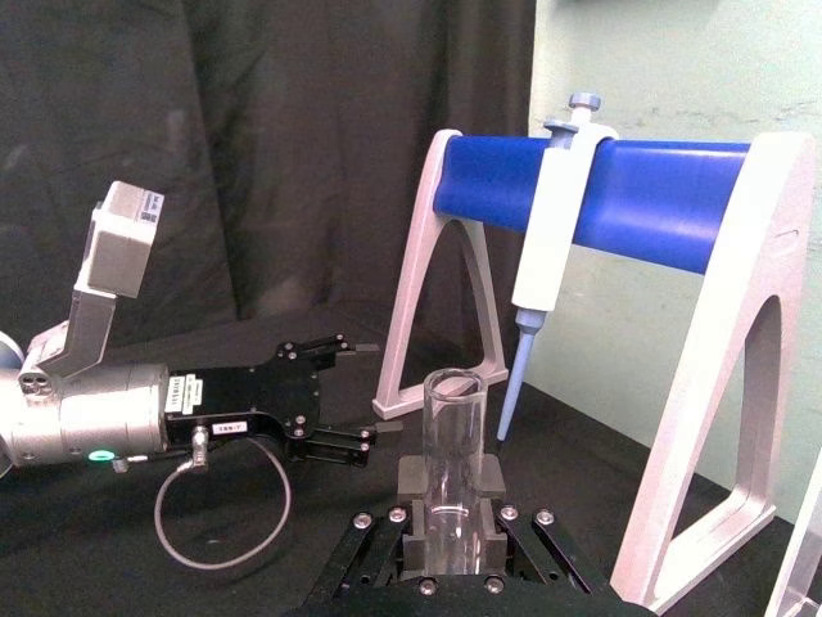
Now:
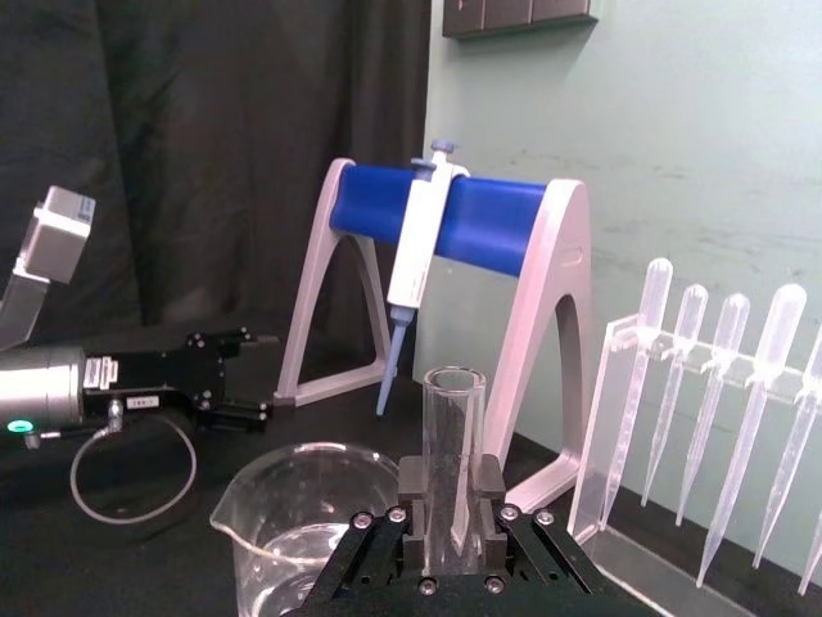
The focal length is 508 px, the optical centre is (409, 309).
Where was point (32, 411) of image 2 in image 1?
[112, 441]
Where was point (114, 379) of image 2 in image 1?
[198, 402]
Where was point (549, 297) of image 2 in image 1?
[752, 299]
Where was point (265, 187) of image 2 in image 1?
[357, 168]
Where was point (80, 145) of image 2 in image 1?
[169, 136]
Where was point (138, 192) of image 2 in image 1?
[228, 181]
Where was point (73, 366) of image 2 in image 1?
[154, 389]
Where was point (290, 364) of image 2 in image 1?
[391, 368]
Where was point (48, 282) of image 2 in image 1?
[113, 297]
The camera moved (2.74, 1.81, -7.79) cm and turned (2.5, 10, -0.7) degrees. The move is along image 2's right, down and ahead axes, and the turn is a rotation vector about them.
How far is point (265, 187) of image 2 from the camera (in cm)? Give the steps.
In image 1: (357, 168)
Lens distortion: small
With the camera's turn undone = (357, 168) rotated by (-2.5, -10, 0.7) degrees = (268, 186)
Disparity in x = 268 - 265 = 3 px, too small to triangulate
Depth ≈ 83.3 cm
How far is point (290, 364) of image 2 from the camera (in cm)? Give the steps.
In image 1: (391, 368)
Lens distortion: small
With the camera's turn undone = (391, 368) rotated by (-2.5, -10, 0.7) degrees = (299, 391)
Disparity in y = 391 - 364 = 27 px
Pixels from centre = 391 - 309 = 82 px
Depth = (focal length * move down - pixels from centre * move ahead) / disparity = (508 * 1.81 - 82 * (-7.79)) / 27 = (919.48 - (-638.78)) / 27 = 1558.26 / 27 = 57.7 cm
